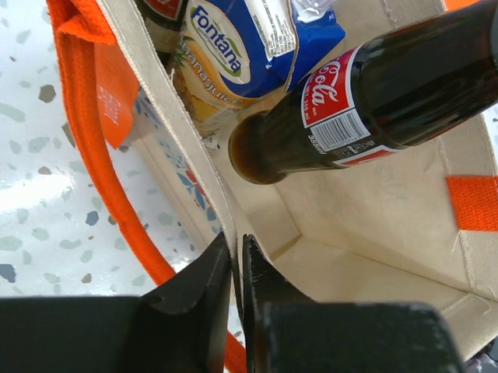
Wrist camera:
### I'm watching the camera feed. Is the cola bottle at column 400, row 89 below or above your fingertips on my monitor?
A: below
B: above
B: above

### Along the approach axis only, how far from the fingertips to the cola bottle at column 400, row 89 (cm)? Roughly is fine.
3cm

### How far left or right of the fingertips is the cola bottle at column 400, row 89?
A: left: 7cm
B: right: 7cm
B: right: 7cm

